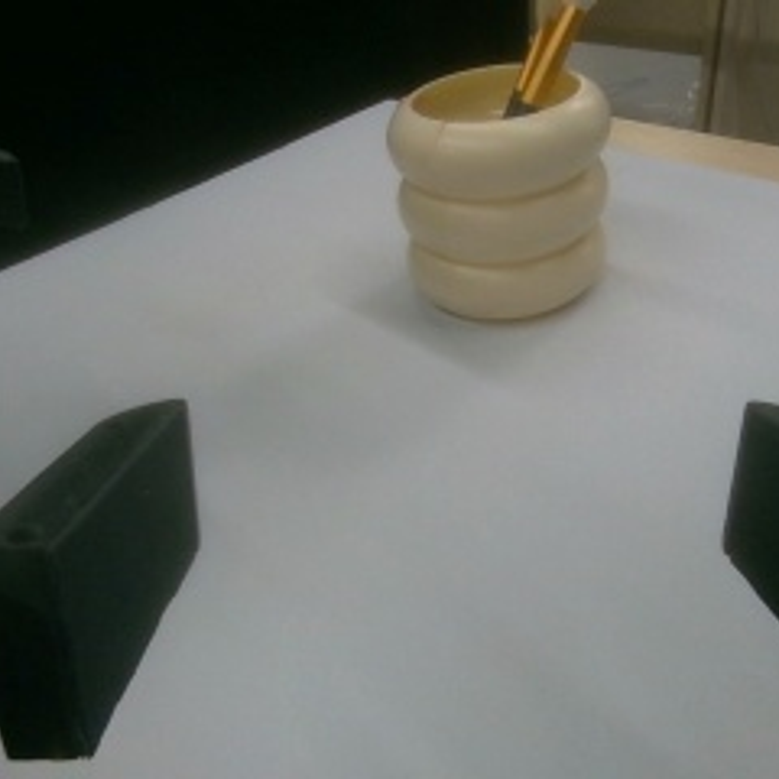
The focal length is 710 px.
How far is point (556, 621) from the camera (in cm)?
22.4
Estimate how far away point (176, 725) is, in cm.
21.7
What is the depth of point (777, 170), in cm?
48.0
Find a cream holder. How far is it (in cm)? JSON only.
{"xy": [504, 176], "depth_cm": 30.0}
